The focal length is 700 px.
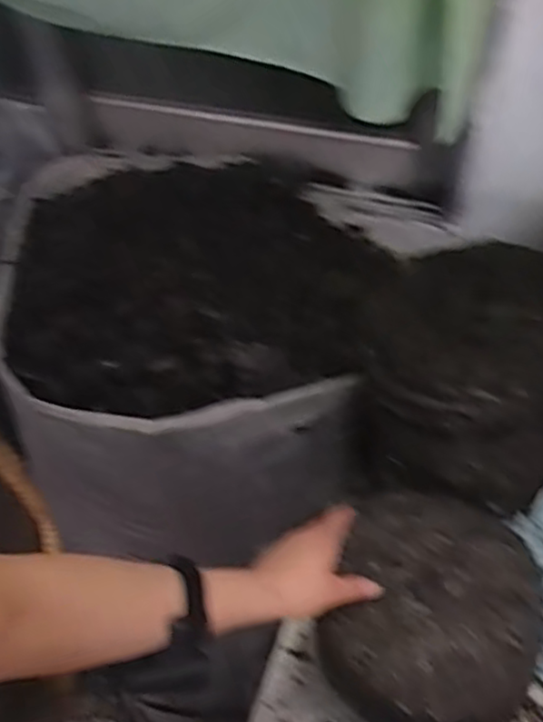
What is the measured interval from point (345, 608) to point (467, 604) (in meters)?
0.10

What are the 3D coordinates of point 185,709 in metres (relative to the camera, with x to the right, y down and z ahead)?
(-0.158, 0.643, 1.237)

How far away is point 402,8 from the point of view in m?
0.76

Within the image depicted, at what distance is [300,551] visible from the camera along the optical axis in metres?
0.58

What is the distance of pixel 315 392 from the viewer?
28.73 inches

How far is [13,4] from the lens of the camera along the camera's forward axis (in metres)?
0.93

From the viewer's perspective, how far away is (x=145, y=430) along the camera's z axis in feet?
2.24

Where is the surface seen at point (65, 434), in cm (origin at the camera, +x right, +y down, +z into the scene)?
(-22.1, 8.0, 73.7)

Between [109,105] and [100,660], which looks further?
[109,105]

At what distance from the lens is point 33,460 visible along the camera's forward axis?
0.83m

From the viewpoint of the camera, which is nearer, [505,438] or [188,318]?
[505,438]

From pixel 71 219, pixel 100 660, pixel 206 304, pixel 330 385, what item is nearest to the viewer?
pixel 100 660

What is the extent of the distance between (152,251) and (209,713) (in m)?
0.86

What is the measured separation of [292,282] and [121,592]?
1.572 ft

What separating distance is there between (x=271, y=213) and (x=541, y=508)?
499 millimetres

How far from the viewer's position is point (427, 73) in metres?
0.81

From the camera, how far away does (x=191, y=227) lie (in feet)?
2.95

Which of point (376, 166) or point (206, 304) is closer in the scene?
point (206, 304)

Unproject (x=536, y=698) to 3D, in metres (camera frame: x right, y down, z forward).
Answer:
(0.258, 0.330, 0.672)

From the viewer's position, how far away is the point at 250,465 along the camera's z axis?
29.50 inches

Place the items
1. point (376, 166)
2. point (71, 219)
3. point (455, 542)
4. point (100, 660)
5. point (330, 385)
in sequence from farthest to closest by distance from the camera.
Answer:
point (376, 166) > point (71, 219) > point (330, 385) > point (455, 542) > point (100, 660)

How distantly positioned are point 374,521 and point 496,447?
0.431ft

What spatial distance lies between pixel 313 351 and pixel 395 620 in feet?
0.99
